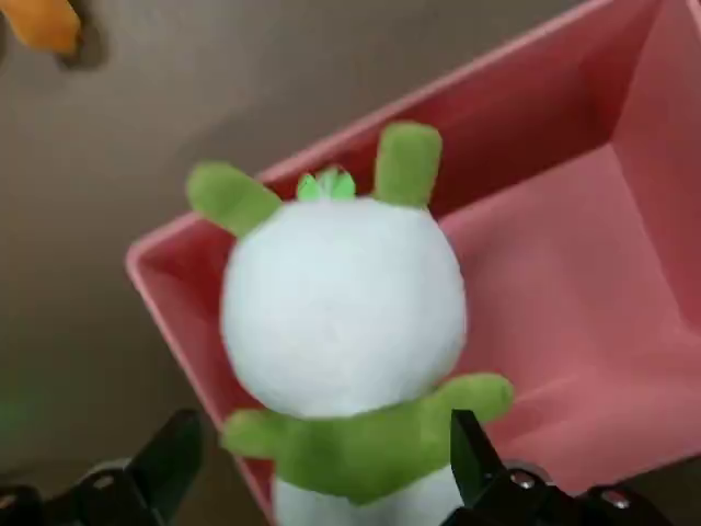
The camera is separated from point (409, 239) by 210 mm.
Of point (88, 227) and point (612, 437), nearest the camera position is point (612, 437).
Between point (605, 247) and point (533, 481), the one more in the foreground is point (533, 481).
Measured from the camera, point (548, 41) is 213 mm away.
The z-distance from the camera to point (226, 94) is 321 mm.
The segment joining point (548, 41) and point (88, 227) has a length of 353 mm.
